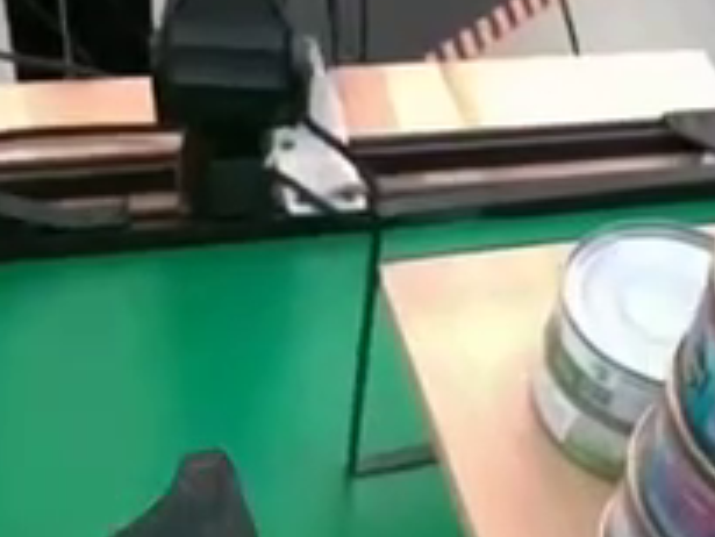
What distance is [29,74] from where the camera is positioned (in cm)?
95.7

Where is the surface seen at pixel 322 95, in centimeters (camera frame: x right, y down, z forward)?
(-2.3, -12.0, 80.1)

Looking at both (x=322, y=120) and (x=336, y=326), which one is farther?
(x=322, y=120)

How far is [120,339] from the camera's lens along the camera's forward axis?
0.65 meters

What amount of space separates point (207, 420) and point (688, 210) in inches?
14.54

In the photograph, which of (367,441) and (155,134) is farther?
(155,134)

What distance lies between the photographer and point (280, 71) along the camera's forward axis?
642 mm

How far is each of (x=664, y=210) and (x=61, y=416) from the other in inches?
16.61

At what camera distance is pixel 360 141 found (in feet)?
2.55

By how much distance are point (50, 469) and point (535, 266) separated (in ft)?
0.90

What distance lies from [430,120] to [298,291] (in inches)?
7.52

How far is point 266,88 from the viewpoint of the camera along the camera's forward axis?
643 mm

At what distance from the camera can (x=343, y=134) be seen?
786 mm

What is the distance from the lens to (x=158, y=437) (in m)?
0.61

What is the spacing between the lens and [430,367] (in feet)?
1.54

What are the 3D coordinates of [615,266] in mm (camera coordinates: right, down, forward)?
(99, 0, 424)

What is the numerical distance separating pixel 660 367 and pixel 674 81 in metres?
0.53

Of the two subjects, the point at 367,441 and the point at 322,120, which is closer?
the point at 367,441

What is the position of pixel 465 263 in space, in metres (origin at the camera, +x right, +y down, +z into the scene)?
(0.050, -0.002, 0.513)

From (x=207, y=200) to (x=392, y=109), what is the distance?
178 millimetres

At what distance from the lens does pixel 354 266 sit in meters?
0.71
